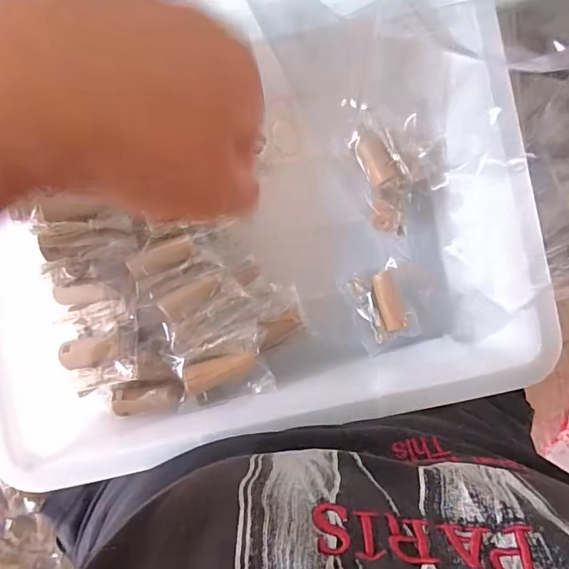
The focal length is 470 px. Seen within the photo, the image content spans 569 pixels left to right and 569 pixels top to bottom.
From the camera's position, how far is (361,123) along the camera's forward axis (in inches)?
14.64

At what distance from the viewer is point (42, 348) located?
0.340 meters

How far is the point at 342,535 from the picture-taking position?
0.584 feet

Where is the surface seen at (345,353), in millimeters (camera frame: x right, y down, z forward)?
(52, 60, 399)

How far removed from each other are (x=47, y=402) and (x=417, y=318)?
11.64 inches

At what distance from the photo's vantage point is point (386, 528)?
18.3 cm

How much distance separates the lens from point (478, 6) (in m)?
0.310

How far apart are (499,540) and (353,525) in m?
0.059

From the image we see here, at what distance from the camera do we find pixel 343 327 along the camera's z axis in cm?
40.1

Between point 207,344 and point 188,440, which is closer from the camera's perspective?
point 188,440

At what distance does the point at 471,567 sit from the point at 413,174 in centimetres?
29.4

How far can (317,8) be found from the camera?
13.62 inches

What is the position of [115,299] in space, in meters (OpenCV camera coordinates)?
(-0.123, 0.011, 0.344)

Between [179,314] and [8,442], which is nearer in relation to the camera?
[8,442]

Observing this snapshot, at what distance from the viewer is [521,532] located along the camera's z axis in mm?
181

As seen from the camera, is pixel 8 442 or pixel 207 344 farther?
pixel 207 344

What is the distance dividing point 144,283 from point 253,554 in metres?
0.225

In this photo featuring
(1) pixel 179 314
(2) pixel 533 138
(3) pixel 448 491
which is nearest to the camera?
(3) pixel 448 491

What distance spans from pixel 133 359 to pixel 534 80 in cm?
56.8

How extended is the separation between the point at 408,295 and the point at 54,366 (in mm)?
287

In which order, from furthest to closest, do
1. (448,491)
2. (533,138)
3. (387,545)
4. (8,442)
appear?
(533,138)
(8,442)
(448,491)
(387,545)

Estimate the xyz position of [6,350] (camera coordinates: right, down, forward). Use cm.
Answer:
(-18.2, 4.3, 31.0)

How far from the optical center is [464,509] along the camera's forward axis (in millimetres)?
194
